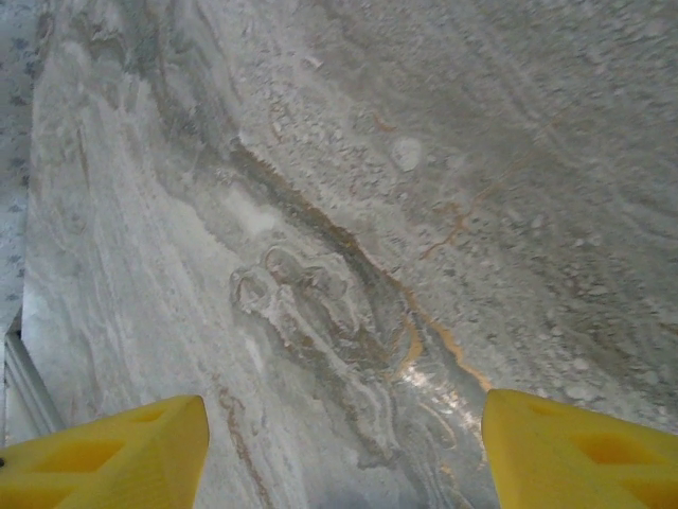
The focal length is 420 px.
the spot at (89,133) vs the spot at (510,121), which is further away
spot at (89,133)
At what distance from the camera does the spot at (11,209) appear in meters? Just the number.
0.443
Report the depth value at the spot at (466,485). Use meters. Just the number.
0.130
